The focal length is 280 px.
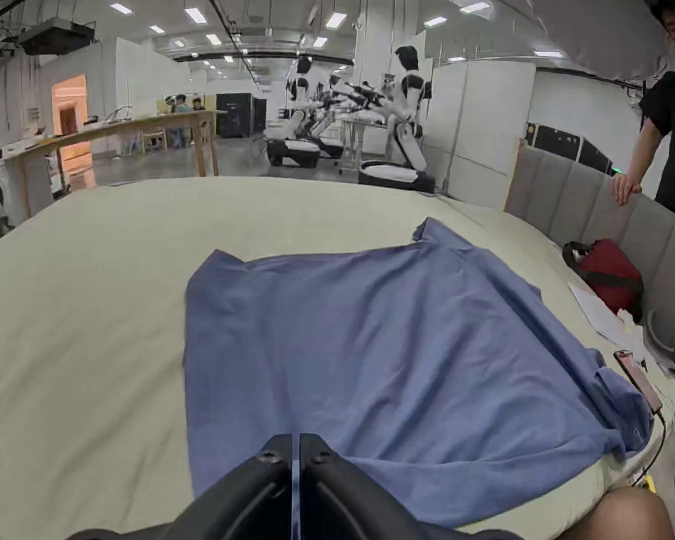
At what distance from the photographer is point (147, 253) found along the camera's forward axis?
41.7cm

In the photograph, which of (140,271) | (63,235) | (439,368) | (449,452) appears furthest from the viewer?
(63,235)

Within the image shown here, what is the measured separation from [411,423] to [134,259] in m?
0.473

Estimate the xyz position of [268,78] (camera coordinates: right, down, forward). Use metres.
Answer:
(-1.525, -5.000, 6.156)

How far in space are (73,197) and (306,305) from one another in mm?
1133

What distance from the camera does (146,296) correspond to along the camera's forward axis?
0.316 meters

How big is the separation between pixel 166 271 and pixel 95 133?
187.1 cm

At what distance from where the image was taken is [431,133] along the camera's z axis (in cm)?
365.8

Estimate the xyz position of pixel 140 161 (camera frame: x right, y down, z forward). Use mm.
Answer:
(-3806, -2371, 4559)

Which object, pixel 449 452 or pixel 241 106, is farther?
pixel 241 106

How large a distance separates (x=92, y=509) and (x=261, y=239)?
0.469 meters

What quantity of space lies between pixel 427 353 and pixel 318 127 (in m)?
5.179

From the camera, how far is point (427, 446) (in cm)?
20.3

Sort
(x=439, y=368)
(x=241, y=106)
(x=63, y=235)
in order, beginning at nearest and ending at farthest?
(x=439, y=368) → (x=63, y=235) → (x=241, y=106)

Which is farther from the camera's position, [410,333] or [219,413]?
[410,333]

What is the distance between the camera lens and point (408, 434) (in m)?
0.213

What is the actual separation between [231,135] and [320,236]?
7419 millimetres

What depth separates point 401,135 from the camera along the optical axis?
97.51 inches

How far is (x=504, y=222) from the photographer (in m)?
1.011

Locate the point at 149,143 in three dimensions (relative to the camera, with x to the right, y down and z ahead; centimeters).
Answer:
(-404.0, -306.0, 510.0)

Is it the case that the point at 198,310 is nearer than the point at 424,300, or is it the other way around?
the point at 198,310

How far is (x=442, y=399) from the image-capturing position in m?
0.253

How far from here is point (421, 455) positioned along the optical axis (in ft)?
0.642
